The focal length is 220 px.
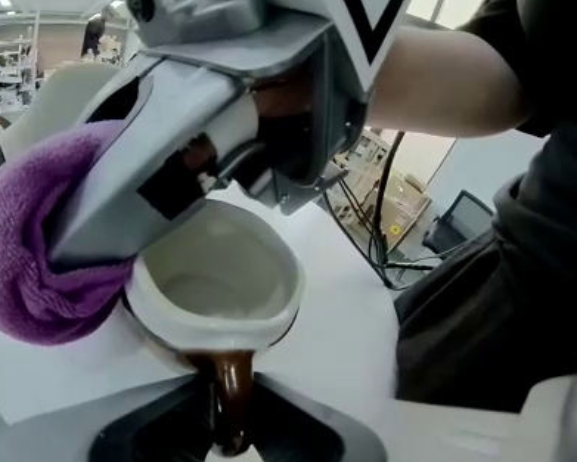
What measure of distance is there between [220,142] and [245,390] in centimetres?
9.9

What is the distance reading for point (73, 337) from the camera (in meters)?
0.068

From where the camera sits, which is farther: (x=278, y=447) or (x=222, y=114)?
(x=222, y=114)

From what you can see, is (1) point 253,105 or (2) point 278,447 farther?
(1) point 253,105

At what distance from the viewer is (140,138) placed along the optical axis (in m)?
0.069

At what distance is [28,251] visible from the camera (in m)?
0.052

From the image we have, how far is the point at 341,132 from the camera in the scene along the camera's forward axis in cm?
10.8

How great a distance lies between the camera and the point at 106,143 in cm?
7.2

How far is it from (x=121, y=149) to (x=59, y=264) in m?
0.060

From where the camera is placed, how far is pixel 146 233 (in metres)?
0.086

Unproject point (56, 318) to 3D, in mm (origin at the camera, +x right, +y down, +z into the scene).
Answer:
(-106, 37, 61)

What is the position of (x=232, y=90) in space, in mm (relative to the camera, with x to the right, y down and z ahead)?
(-17, -50, 72)

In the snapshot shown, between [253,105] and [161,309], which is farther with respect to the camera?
[253,105]

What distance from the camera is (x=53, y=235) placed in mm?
63

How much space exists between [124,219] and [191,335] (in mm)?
56

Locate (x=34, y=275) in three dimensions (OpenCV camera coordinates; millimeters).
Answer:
(-102, 13, 52)

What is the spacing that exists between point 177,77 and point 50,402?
0.180 m

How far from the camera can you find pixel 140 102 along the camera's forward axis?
0.246 feet

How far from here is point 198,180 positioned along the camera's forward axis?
0.093m

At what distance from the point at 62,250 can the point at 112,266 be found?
0.025m

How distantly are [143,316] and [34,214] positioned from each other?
6.8 cm
